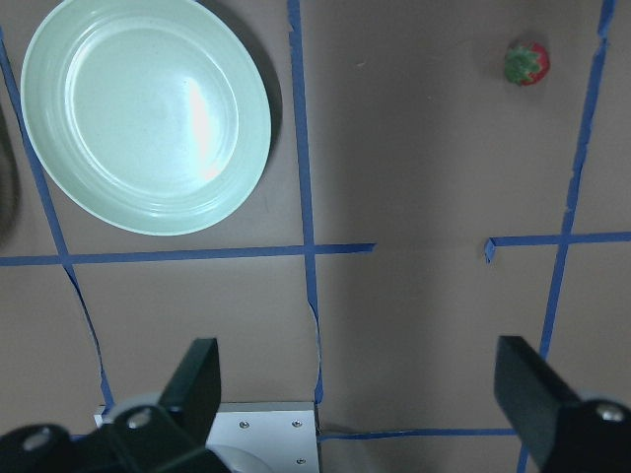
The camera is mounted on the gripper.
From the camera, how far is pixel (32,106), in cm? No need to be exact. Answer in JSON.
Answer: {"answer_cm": 37}
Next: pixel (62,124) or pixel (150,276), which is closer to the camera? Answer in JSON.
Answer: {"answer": "pixel (62,124)"}
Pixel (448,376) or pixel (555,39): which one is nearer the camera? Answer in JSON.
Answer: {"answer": "pixel (555,39)"}
